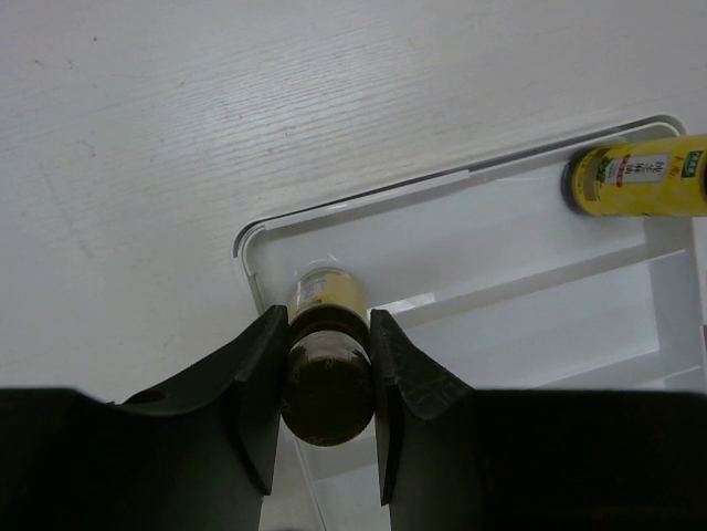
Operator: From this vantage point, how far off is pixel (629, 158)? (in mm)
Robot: 231 millimetres.
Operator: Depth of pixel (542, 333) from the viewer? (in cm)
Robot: 30.2 centimetres.
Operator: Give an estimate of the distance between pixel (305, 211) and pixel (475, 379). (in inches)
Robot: 6.7 inches.
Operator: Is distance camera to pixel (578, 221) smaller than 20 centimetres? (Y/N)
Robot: N.
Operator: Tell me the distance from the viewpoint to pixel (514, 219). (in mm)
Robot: 287 millimetres.
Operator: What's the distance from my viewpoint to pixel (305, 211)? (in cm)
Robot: 24.2 centimetres.
